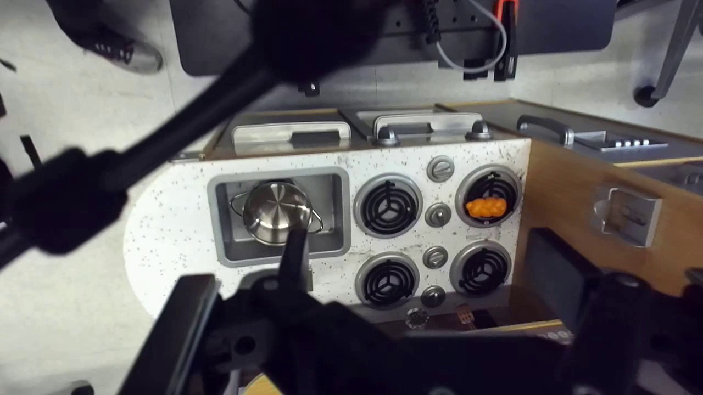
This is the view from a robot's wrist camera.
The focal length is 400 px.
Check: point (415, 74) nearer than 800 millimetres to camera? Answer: no
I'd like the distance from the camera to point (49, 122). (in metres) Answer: 1.151
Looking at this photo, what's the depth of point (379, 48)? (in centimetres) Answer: 58.3
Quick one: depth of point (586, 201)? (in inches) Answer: 24.9
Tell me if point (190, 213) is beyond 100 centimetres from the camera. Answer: no
